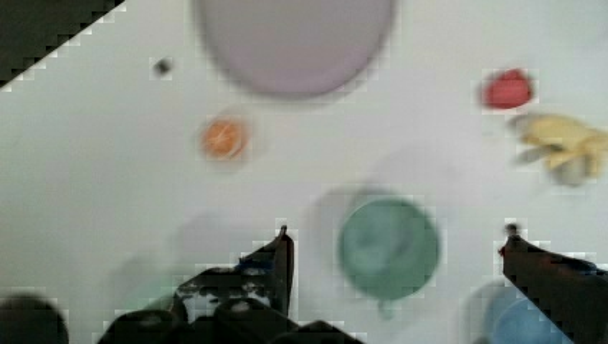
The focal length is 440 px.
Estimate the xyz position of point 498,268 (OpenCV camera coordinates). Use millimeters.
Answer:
(240, 130, 568)

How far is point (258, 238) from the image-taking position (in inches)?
22.14

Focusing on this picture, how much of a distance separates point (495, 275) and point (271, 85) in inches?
14.80

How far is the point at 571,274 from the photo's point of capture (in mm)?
129

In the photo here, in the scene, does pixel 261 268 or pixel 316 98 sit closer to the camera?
pixel 261 268

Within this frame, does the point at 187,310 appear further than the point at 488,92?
No

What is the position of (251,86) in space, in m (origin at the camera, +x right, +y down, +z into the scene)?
(-0.075, -0.103, 0.565)

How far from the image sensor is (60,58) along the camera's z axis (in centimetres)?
56.6

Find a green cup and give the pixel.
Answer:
(387, 248)

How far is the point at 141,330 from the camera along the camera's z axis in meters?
0.093

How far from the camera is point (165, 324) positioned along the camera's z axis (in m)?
0.094

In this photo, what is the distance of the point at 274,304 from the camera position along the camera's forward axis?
0.369ft

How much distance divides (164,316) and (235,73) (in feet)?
1.631

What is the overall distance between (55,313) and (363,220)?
400mm

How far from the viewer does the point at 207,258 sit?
22.08 inches

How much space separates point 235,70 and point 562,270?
0.489m

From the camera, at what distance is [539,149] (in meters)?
0.574
